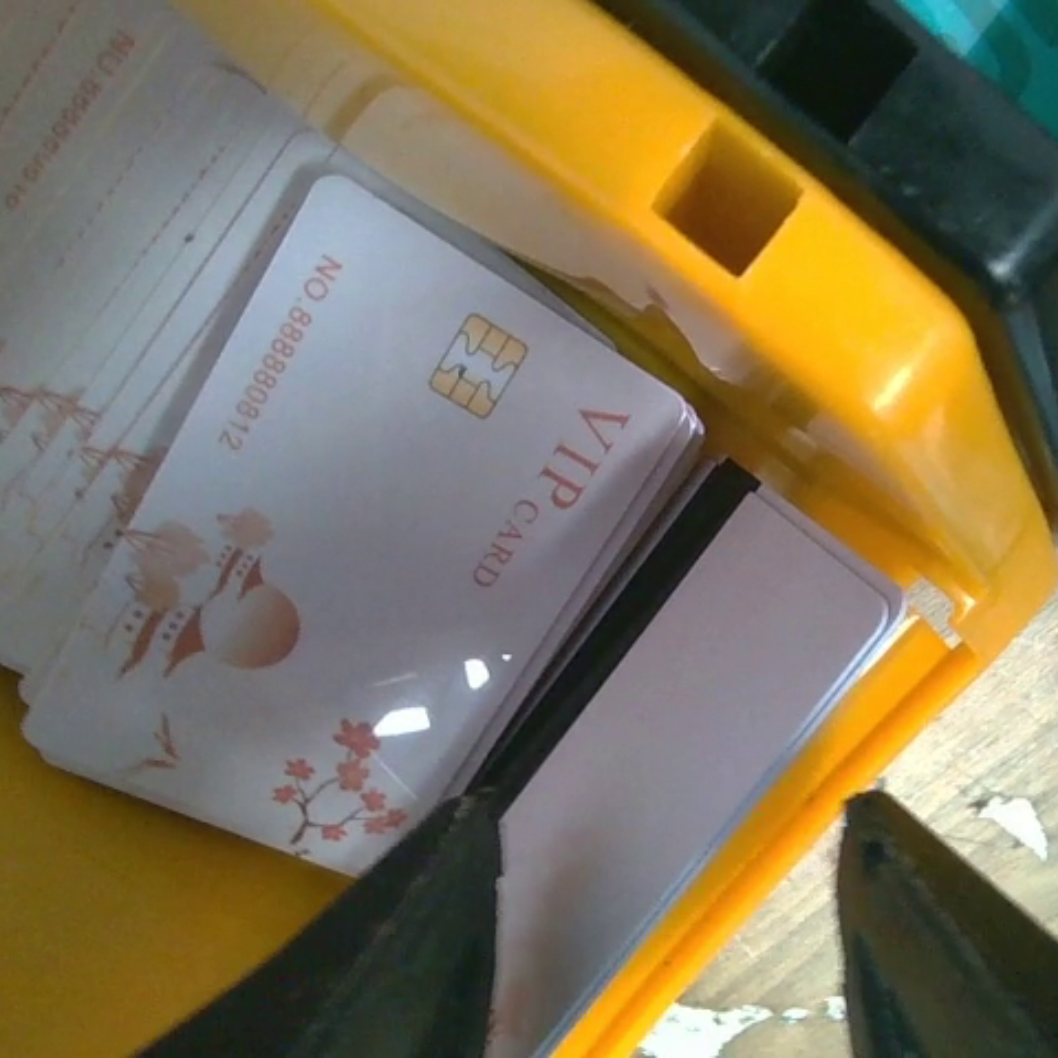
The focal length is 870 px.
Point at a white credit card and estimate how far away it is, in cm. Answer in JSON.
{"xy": [406, 463], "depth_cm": 11.2}
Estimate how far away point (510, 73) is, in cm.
5.2
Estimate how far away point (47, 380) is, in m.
0.113
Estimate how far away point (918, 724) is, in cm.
10.4
